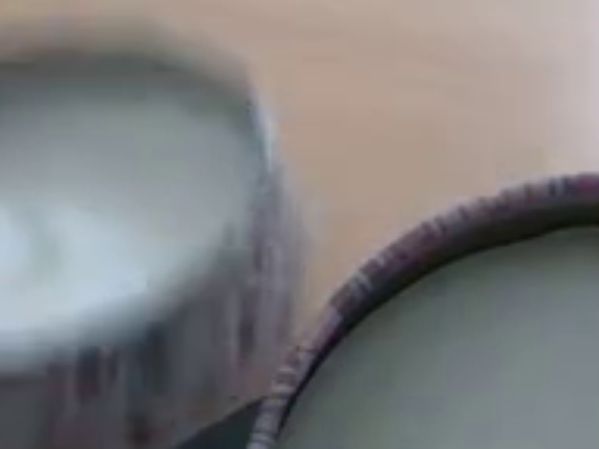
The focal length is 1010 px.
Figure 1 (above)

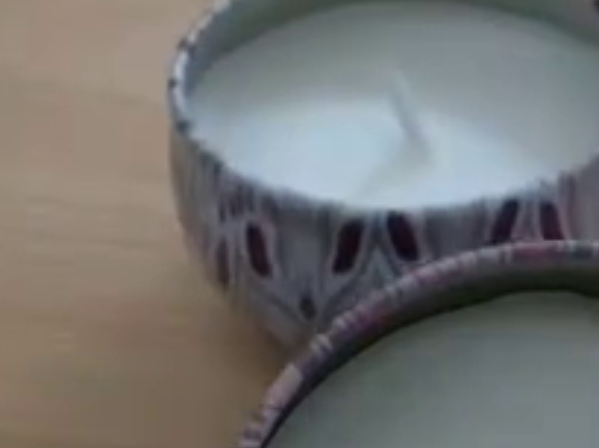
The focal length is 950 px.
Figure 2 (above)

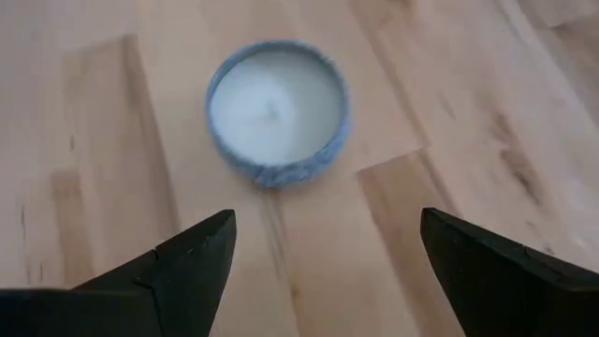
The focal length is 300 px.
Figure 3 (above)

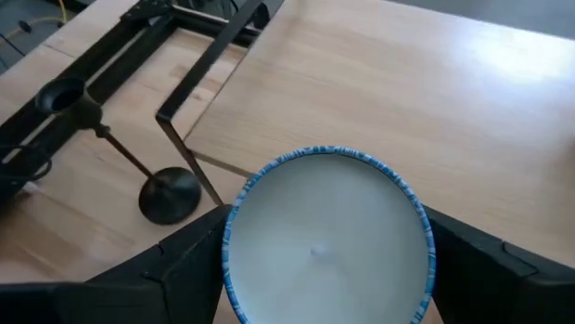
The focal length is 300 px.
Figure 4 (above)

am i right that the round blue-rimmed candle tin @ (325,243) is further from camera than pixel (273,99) No.
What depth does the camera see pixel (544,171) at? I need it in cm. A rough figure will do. 17
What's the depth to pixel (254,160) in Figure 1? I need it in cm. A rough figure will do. 13
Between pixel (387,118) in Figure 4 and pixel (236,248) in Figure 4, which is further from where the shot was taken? pixel (387,118) in Figure 4
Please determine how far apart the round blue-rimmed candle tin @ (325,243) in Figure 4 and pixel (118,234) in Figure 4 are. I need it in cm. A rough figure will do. 31
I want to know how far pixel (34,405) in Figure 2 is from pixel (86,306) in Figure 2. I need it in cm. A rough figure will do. 2
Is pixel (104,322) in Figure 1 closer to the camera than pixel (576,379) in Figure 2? No.
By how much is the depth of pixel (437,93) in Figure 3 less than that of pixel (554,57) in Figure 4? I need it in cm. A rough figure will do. 5
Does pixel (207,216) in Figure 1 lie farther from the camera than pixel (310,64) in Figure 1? No.
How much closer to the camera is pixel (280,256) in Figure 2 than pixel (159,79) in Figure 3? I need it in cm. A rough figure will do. 5
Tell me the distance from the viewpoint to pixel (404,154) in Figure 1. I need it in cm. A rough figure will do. 18
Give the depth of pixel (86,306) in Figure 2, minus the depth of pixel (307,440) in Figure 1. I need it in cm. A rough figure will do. 7
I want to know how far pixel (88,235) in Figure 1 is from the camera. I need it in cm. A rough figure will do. 13
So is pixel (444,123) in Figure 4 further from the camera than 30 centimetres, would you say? No.
